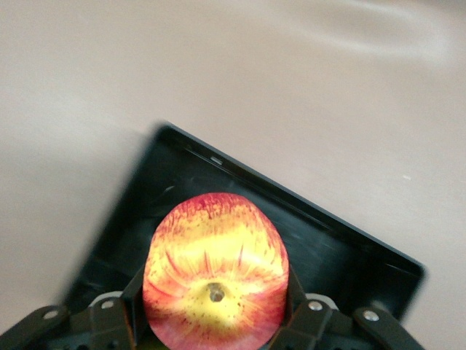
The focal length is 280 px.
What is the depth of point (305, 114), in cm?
38.0
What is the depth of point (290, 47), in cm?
38.0
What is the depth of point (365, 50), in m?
0.39
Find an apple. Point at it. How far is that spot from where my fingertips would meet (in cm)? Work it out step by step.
Where the fingertips would meet: pixel (217, 285), depth ≈ 16.4 cm
Apple: pixel (215, 281), depth ≈ 11.7 cm
Forward = object depth - fingertip depth = 11.7 - 16.4 = -4.7 cm
Right of the fingertips ≈ 0.2 cm
Down from the fingertips ≈ -1.9 cm
Straight-line distance = sqrt(forward^2 + right^2 + down^2) = sqrt((-4.7)^2 + 0.2^2 + (-1.9)^2) = 5.1 cm
